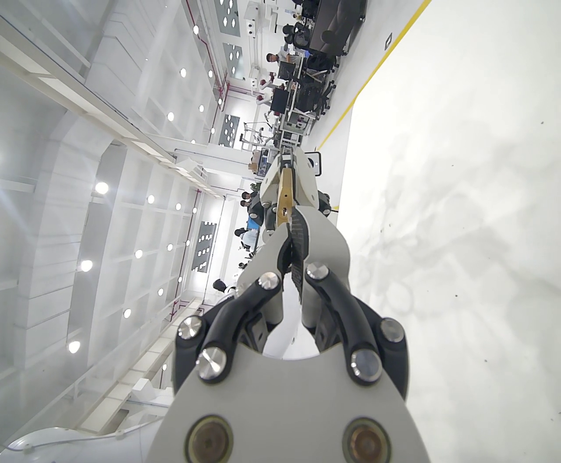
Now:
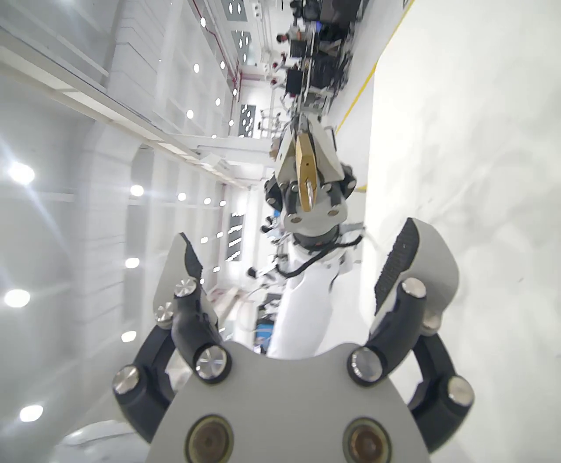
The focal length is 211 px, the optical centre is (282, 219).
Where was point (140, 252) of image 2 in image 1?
[96, 254]
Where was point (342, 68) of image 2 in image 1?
[326, 95]
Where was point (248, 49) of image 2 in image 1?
[237, 63]
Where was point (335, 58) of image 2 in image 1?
[320, 85]
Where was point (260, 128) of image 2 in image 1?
[242, 140]
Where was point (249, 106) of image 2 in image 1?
[232, 117]
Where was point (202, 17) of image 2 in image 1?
[196, 25]
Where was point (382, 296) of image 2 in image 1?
moved
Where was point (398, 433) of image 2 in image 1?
on the gripper
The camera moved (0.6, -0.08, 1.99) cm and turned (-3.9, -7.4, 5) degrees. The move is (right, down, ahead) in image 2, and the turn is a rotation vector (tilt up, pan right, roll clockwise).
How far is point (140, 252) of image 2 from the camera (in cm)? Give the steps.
Same point in image 1: (96, 254)
Lens distortion: too large to triangulate
Estimated depth ≈ 462.7 cm
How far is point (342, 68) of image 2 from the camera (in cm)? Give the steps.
Same point in image 1: (326, 95)
Lens distortion: small
With the camera's turn undone = (326, 95) rotated by (3.9, 7.4, -5) degrees = (345, 65)
Parallax in x = 345 − 342 = 3 px, too small to triangulate
Estimated depth ≈ 409.0 cm
